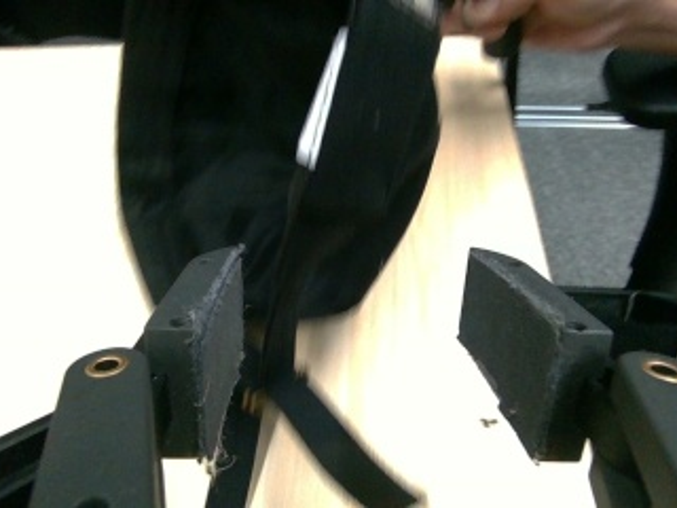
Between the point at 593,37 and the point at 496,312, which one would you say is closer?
the point at 496,312

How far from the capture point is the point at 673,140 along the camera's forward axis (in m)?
0.381

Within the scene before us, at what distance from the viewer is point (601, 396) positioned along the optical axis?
0.070 meters

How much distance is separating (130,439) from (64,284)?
24.9 cm

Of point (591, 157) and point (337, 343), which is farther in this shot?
point (591, 157)

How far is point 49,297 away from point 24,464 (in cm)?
22.9

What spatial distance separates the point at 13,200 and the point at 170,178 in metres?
0.164

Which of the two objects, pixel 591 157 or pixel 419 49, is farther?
pixel 591 157

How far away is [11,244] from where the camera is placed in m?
0.279

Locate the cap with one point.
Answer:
(288, 136)

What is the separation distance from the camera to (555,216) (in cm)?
112.6

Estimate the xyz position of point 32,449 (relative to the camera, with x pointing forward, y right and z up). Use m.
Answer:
(0.063, -0.044, -0.028)

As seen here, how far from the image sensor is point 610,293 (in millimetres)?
462

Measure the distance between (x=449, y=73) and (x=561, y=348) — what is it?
1.118 ft

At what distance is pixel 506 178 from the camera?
30.1 centimetres

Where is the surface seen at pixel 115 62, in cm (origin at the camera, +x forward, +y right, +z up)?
(40.2, -20.3, 17.4)

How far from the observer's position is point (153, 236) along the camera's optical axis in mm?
212

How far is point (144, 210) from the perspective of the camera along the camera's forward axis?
0.217m
